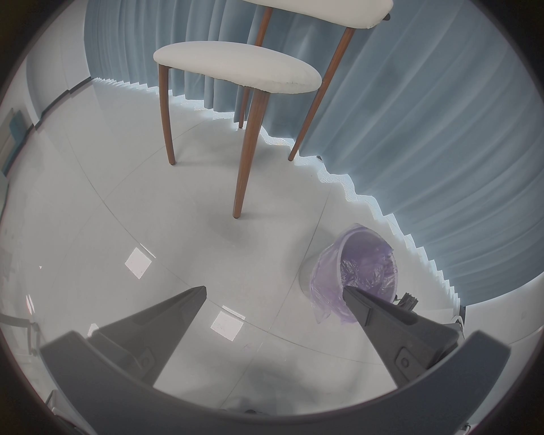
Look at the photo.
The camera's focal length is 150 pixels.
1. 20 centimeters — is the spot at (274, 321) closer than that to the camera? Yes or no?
no
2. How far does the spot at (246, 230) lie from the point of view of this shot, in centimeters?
about 51.4 centimeters
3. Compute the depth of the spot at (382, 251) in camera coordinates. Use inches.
about 13.5 inches
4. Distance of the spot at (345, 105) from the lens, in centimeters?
about 46.4 centimeters
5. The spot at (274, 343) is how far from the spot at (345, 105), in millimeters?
about 911 millimeters
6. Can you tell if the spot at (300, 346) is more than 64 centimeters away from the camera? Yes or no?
no
